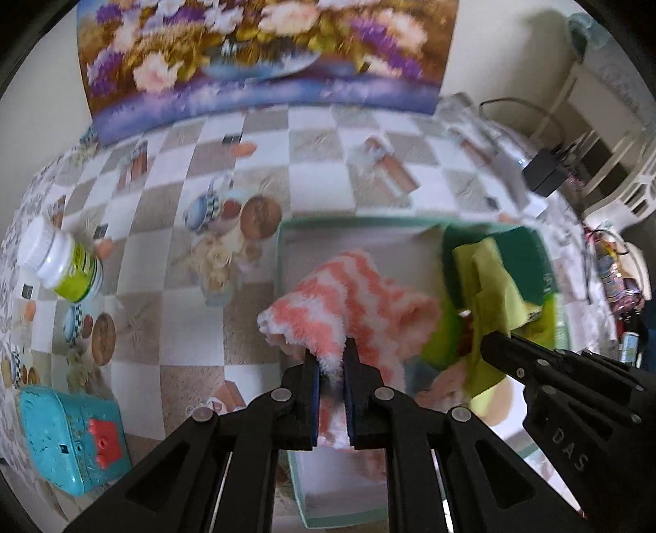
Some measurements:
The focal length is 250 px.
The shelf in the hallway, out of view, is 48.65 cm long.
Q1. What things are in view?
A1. Cloths, a tray, a white bottle, a teal plastic item, a floral picture, a black gripper

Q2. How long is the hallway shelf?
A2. 48.65 cm

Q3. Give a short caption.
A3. Robot gripper reaching for a striped cloth

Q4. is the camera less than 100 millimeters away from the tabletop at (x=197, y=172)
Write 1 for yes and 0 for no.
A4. 0

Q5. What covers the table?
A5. A checked, patterned tablecloth

